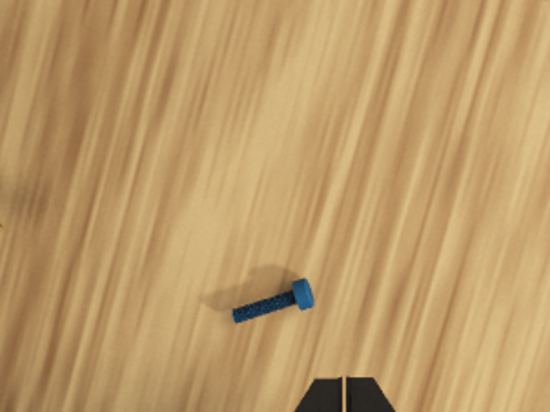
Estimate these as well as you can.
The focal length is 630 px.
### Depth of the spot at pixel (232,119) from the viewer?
0.242 m.

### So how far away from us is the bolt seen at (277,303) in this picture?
0.240 m.

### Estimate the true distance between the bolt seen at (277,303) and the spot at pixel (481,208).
0.085 m.

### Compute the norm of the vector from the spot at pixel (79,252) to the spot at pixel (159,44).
0.086 m.

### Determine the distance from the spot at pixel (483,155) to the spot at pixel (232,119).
0.097 m.

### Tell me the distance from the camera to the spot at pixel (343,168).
0.239 m.

